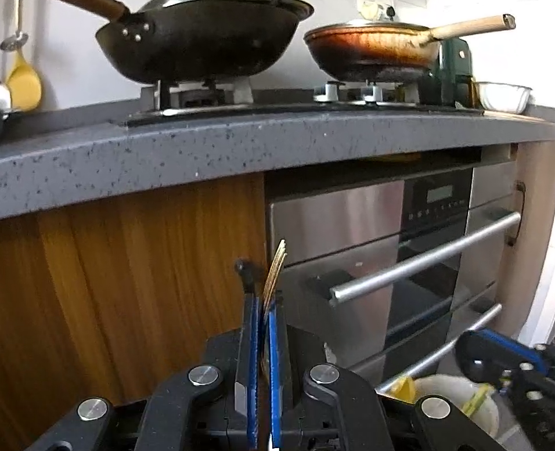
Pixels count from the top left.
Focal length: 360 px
Input: Order the surface at (x=191, y=87) and the surface at (x=52, y=327) by distance to the camera: which is closest? Use a full sentence.
Output: Comparing the surface at (x=191, y=87) and the surface at (x=52, y=327), the smaller distance from the camera belongs to the surface at (x=52, y=327).
Input: Order the surface at (x=268, y=6) and the surface at (x=361, y=151) by distance to the camera: which is closest? Use a full sentence.
Output: Comparing the surface at (x=268, y=6) and the surface at (x=361, y=151), the smaller distance from the camera belongs to the surface at (x=361, y=151).
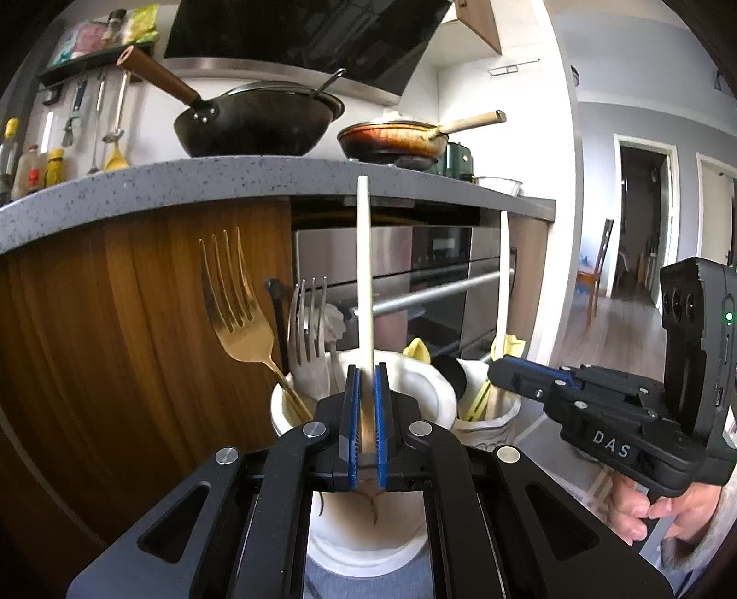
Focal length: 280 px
Input: Order the surface at (x=573, y=301) and the surface at (x=472, y=94) by distance to the camera: which is closest? Use a full sentence.
Output: Comparing the surface at (x=573, y=301) and the surface at (x=472, y=94), the smaller distance from the camera belongs to the surface at (x=472, y=94).
Input: Order the surface at (x=437, y=147) and the surface at (x=205, y=154) by distance to the camera: which is closest? Use a full sentence.
Output: Comparing the surface at (x=437, y=147) and the surface at (x=205, y=154), the smaller distance from the camera belongs to the surface at (x=205, y=154).
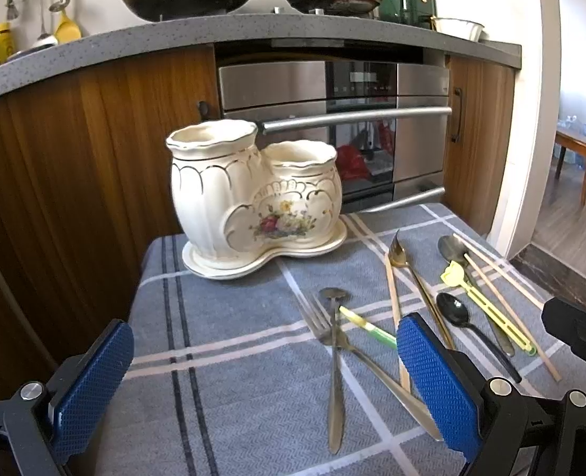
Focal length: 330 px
Input: Order the surface at (x=490, y=252) and the surface at (x=116, y=419) by distance to the camera: which is closest? Use a full sentence.
Output: Comparing the surface at (x=490, y=252) and the surface at (x=116, y=419), the smaller distance from the camera belongs to the surface at (x=116, y=419).
Input: Order the surface at (x=191, y=66) and the surface at (x=174, y=442) by distance to the camera: which is closest? Use a full sentence.
Output: Comparing the surface at (x=191, y=66) and the surface at (x=174, y=442), the smaller distance from the camera belongs to the surface at (x=174, y=442).
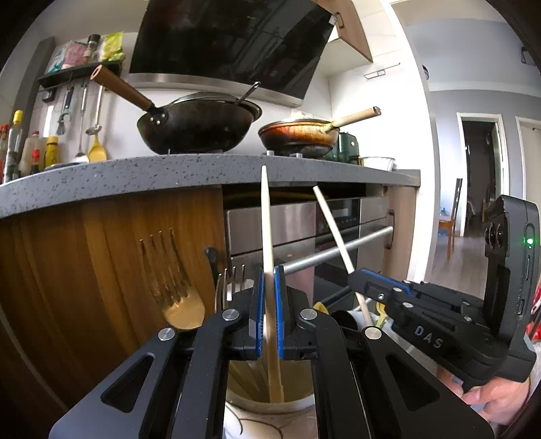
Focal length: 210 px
Input: Order the surface at (x=148, y=217) and the surface at (x=388, y=310) by distance to the camera: which is closest? Use a full sentence.
Output: Comparing the surface at (x=148, y=217) and the surface at (x=388, y=310), the smaller distance from the camera belongs to the surface at (x=388, y=310).
Input: Order the surface at (x=346, y=66) and the surface at (x=267, y=281) by distance to the camera: which is closest? Use a full sentence.
Output: Comparing the surface at (x=346, y=66) and the surface at (x=267, y=281), the smaller distance from the camera belongs to the surface at (x=267, y=281).
